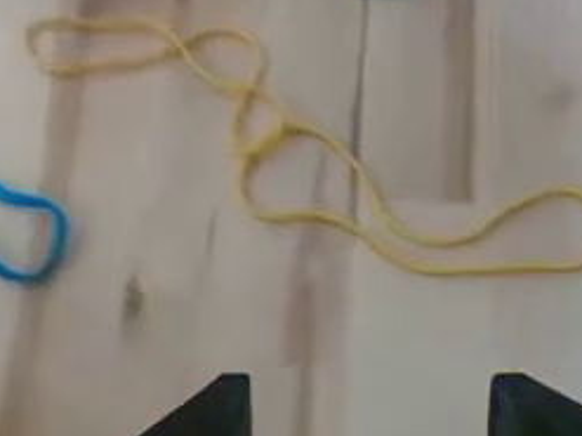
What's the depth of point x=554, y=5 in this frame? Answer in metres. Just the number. 0.309
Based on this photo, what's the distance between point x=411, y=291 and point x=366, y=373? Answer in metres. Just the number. 0.034
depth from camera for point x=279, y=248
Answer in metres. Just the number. 0.291
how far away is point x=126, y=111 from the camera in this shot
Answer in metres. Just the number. 0.327
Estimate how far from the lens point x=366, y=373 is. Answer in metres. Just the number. 0.267
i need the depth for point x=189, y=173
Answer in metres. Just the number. 0.310
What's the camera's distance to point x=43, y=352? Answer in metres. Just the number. 0.292
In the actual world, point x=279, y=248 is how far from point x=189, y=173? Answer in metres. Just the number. 0.050
